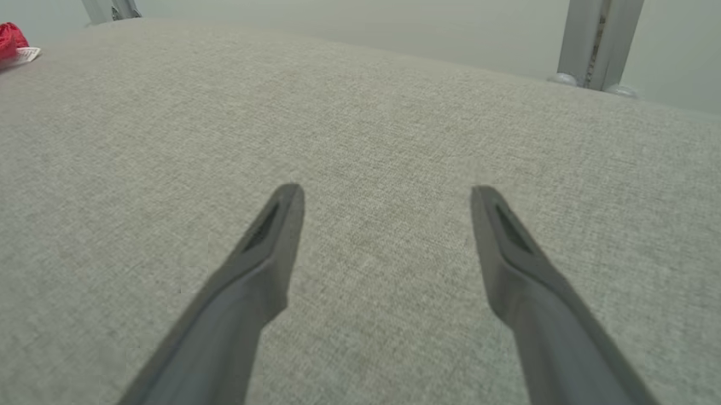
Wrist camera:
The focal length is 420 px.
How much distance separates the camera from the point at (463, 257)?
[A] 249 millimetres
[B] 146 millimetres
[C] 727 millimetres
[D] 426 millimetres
[B]
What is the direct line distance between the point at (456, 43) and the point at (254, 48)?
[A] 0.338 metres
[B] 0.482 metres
[A]
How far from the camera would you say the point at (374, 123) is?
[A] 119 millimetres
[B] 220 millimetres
[B]
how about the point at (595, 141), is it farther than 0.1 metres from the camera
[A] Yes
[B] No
[A]
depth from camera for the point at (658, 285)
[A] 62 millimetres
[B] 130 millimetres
[B]
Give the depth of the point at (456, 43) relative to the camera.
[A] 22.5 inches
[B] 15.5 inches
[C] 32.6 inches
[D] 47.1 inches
[A]
